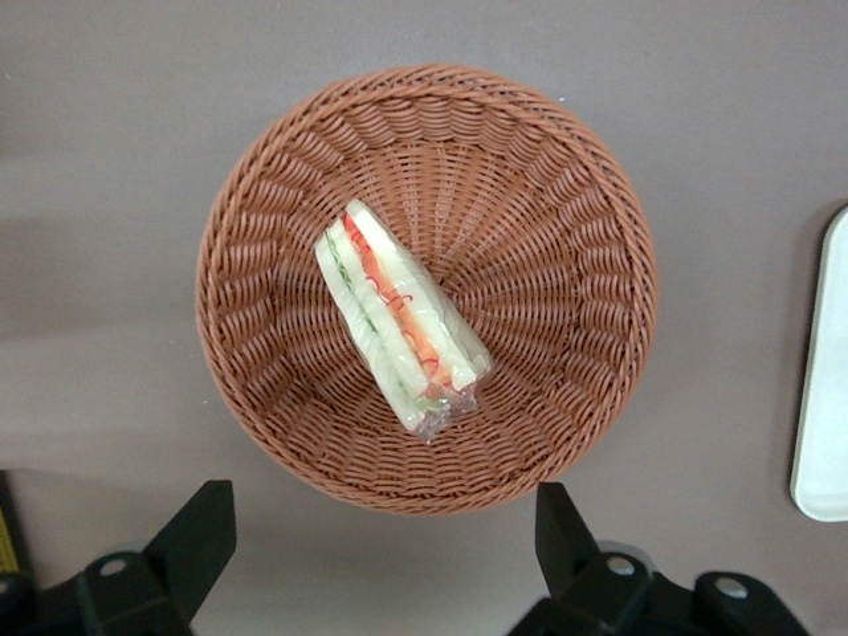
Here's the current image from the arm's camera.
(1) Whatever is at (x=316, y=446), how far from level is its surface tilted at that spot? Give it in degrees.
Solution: 59 degrees.
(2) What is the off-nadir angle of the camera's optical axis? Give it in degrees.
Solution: 15 degrees.
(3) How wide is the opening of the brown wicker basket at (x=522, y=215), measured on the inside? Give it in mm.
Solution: 272 millimetres.
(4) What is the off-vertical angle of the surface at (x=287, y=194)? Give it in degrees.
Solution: 27 degrees.
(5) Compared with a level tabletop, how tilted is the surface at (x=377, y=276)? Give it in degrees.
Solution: 44 degrees.
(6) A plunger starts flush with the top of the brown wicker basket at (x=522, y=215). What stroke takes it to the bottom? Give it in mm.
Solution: 45 millimetres.
